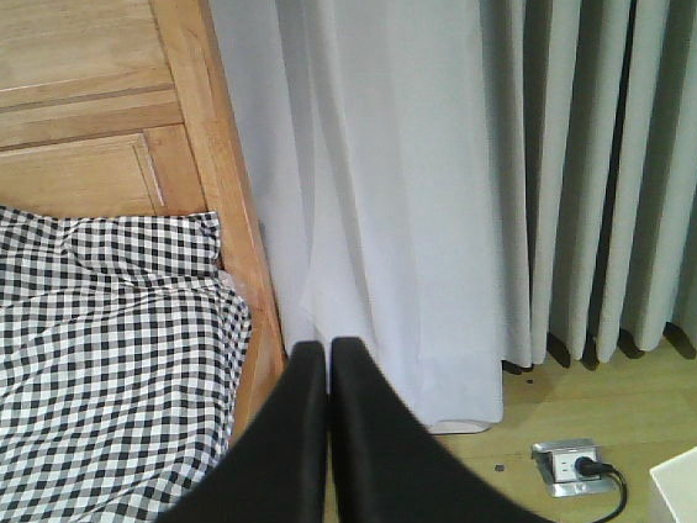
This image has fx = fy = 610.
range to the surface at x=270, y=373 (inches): 42.6
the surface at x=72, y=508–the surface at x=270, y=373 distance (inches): 19.6
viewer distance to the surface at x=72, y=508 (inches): 23.7
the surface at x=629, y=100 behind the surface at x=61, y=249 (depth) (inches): 6.4
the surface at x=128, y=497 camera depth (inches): 23.6
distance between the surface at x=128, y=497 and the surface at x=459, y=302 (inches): 27.0
